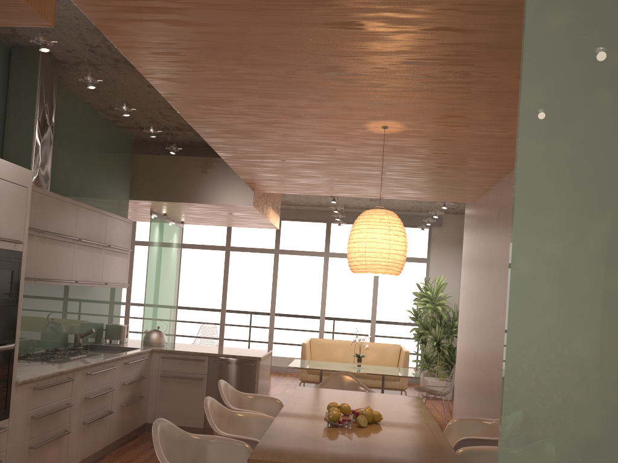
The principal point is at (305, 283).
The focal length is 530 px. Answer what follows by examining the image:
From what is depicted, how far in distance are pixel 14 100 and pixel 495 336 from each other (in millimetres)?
4486

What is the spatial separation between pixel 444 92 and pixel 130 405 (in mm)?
4109

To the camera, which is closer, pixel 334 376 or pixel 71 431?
pixel 71 431

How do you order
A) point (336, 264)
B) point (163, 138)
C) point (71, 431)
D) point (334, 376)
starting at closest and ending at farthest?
point (71, 431)
point (334, 376)
point (163, 138)
point (336, 264)

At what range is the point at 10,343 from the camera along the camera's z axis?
338cm

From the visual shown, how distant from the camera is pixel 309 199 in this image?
9993mm

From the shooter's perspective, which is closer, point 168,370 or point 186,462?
point 186,462

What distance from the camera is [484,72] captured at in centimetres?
274

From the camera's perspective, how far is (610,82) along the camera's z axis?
0.97 m

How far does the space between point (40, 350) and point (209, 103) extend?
116 inches

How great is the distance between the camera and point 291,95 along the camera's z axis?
3241 mm

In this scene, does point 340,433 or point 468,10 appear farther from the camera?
point 340,433

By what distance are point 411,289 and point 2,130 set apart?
790 centimetres

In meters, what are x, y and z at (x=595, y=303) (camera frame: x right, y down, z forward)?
(0.52, 0.04, 0.96)

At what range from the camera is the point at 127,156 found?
647 cm

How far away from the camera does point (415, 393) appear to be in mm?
9318

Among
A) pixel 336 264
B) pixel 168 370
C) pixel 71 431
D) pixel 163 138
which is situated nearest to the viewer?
pixel 71 431

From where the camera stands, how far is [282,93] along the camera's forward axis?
3211 millimetres

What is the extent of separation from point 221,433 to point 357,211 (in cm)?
803

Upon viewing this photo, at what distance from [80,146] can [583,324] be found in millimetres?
5427

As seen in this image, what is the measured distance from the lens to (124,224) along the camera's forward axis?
5641mm

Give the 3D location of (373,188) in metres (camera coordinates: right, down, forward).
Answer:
(0.75, -1.02, 5.79)

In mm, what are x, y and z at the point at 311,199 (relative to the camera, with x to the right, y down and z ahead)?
(113, -1575, 9985)
